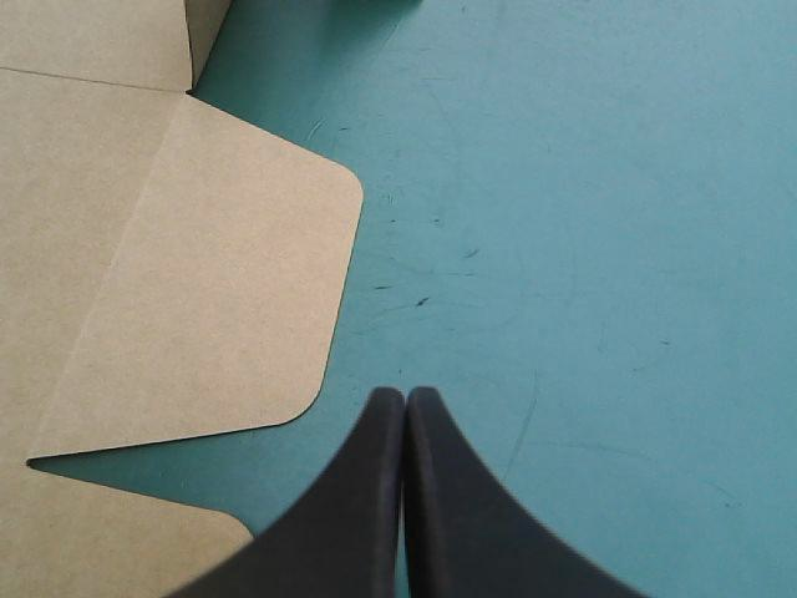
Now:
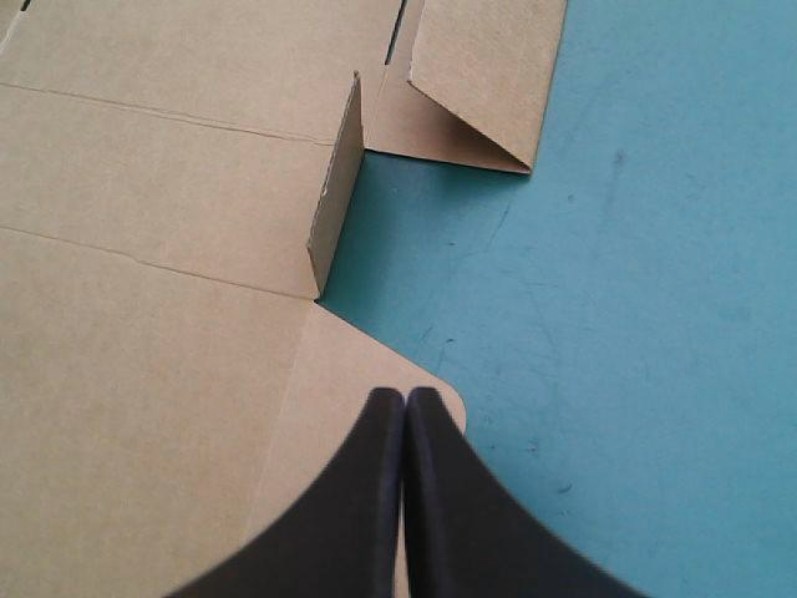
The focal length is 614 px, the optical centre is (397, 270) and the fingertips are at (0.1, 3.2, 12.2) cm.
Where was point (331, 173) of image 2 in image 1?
out of view
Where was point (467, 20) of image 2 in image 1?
out of view
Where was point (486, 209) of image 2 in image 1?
[378, 17]
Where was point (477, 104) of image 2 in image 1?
out of view
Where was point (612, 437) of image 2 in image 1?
[517, 204]
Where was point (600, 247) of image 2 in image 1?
[495, 47]
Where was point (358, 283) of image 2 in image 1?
[238, 79]
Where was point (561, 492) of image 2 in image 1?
[467, 256]
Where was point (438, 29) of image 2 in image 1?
out of view
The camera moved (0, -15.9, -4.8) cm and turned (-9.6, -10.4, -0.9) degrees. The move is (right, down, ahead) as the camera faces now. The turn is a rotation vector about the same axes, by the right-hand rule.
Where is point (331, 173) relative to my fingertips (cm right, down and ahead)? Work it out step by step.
In image 1: out of view, so can't triangulate
Depth by eye ~ 31.5 cm
Right of the camera = (x - centre x) * depth / focal length = (331 - 397) * 31.5 / 614 = -3.4 cm
Down from the camera = (y - centre y) * depth / focal length = (173 - 270) * 31.5 / 614 = -5.0 cm
From the fingertips = (right, down, depth) - fingertips = (-3.4, -5.0, 31.5) - (0.1, 3.2, 12.2) = (-3.5, -8.2, 19.3) cm
Is that point where the fingertips would close? no
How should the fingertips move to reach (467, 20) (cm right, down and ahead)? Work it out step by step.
In image 1: out of view, so can't triangulate
Depth by eye ~ 33.2 cm
Right of the camera = (x - centre x) * depth / focal length = (467 - 397) * 33.2 / 614 = 3.8 cm
Down from the camera = (y - centre y) * depth / focal length = (20 - 270) * 33.2 / 614 = -13.5 cm
From the fingertips = (right, down, depth) - fingertips = (3.8, -13.5, 33.2) - (0.1, 3.2, 12.2) = (3.7, -16.7, 21.0) cm
Is that point where the fingertips would close? no
